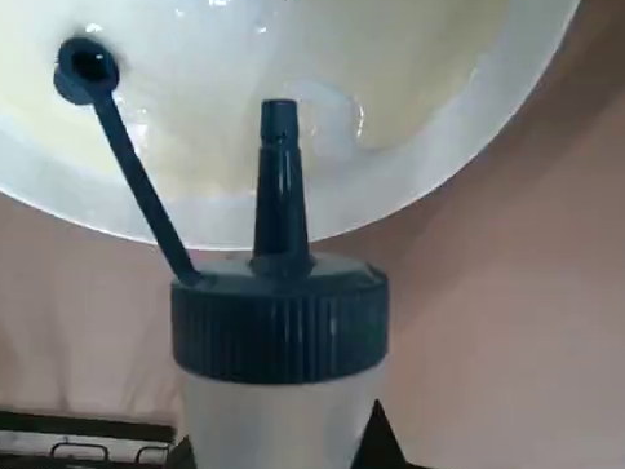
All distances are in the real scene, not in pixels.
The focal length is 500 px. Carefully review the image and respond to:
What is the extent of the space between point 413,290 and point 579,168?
95 millimetres

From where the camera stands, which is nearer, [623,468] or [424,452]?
[424,452]

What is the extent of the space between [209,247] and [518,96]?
11.3 cm

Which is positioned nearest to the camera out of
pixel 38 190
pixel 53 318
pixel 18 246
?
pixel 38 190

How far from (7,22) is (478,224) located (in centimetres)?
17.4

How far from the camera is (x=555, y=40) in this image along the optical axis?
119mm

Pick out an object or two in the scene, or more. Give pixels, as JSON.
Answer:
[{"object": "transparent sauce bottle", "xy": [276, 414]}]

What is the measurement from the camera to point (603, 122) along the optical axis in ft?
0.544

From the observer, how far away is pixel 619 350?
0.298 m

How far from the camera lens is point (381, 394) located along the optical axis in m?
0.352

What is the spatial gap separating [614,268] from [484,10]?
6.32 inches

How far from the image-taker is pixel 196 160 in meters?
0.174

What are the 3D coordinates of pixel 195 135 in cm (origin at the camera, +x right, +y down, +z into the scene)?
(-3.8, -3.2, 16.7)

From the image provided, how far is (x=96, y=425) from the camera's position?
0.393 metres

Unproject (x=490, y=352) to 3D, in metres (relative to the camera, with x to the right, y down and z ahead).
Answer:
(0.109, 0.072, 0.299)

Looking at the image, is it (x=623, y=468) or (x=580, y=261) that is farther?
(x=623, y=468)

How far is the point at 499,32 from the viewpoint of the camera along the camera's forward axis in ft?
0.421

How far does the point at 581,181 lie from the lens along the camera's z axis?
18.7cm
